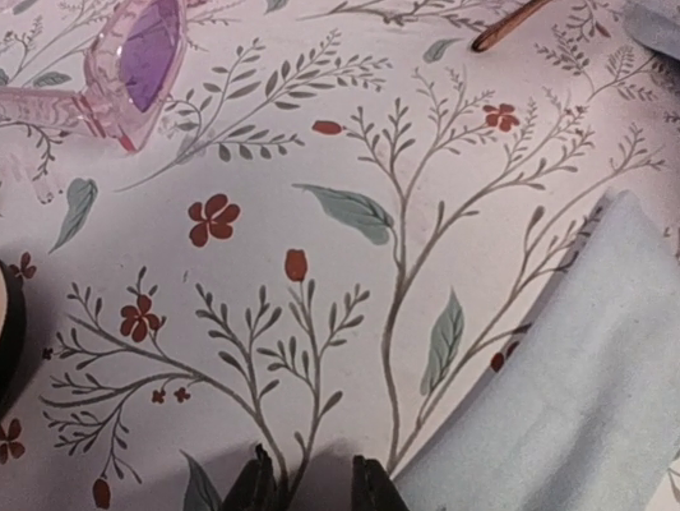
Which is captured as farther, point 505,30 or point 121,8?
point 505,30

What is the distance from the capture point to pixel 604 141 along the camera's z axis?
0.463 feet

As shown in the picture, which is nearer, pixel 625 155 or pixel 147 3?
pixel 147 3

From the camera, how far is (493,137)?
0.139m

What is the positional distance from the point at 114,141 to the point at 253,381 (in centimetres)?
9.8

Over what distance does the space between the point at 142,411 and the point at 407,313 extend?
2.95 inches

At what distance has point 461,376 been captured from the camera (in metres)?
0.107

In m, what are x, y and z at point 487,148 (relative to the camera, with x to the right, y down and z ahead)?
(0.050, -0.035, 0.137)

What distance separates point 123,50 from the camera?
0.105 meters

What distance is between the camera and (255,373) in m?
0.106

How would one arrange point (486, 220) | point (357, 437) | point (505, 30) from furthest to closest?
point (505, 30), point (486, 220), point (357, 437)

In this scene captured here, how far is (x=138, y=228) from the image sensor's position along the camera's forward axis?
122mm

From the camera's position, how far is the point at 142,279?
0.116 meters

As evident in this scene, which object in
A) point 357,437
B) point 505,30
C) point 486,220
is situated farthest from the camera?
point 505,30

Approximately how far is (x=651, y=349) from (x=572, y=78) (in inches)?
4.38

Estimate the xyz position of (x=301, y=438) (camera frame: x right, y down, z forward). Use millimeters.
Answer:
(-9, 45, 100)

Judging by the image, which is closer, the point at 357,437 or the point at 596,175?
the point at 357,437

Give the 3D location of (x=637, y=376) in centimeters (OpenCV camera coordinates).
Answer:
(8.9, 3.5, 10.6)

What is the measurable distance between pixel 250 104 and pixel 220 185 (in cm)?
3.5

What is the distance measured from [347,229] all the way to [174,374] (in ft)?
0.204

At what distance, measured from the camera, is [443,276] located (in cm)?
11.8

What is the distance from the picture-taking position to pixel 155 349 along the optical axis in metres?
0.108

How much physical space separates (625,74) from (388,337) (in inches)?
6.50
